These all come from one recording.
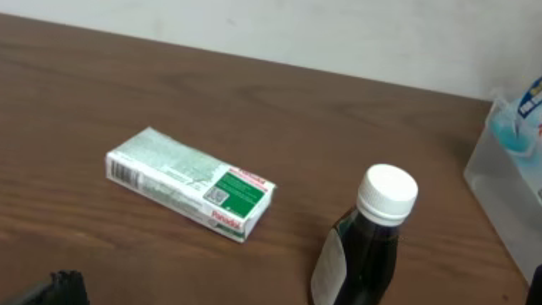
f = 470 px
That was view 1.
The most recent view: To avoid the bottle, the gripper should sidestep left.
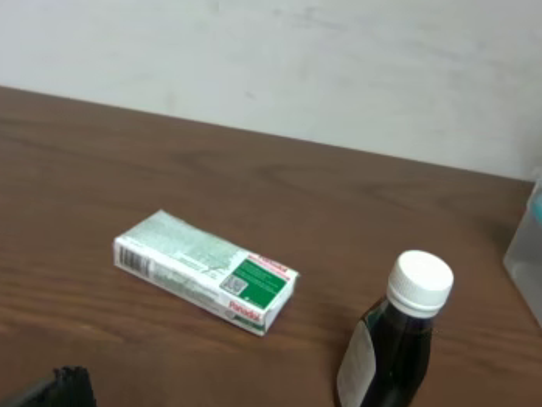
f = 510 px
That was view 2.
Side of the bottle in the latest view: right.
